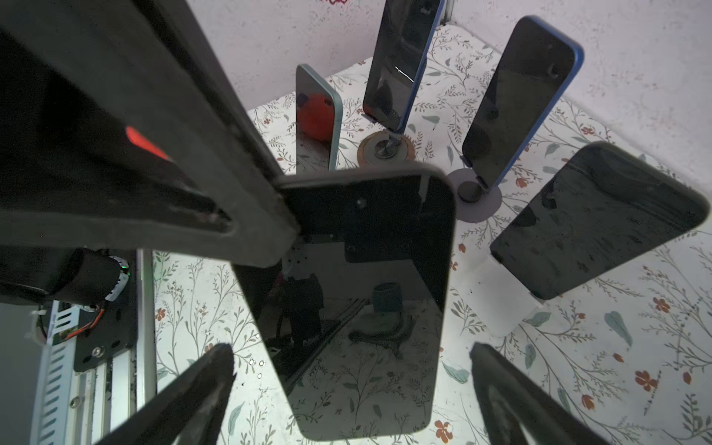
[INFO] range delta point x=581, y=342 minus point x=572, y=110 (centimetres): -14.7
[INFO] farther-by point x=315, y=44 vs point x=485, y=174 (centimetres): 25.1
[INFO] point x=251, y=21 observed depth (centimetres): 46.4
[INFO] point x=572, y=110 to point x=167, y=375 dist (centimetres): 68.2
